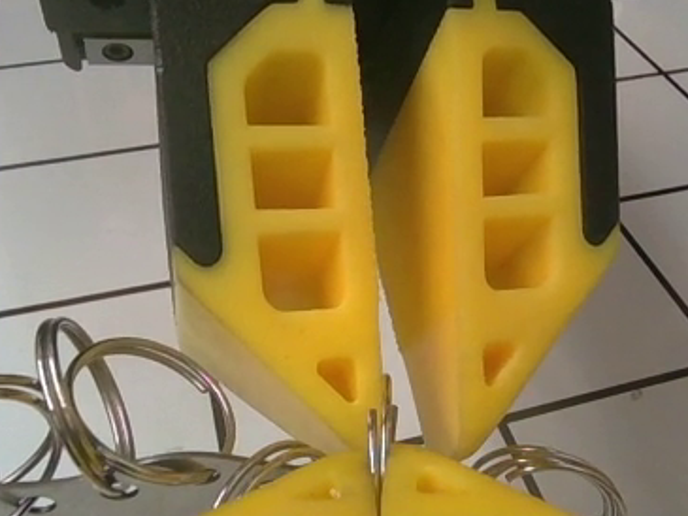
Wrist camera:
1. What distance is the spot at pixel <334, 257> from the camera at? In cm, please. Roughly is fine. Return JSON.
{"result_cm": 10}
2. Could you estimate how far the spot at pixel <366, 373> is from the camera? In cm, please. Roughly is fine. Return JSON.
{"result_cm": 10}
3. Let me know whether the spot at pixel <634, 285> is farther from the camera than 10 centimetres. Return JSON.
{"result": true}
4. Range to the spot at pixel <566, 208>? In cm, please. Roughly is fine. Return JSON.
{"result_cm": 11}
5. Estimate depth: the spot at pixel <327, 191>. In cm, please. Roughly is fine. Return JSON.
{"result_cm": 10}
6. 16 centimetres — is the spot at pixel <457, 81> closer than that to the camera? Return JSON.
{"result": true}
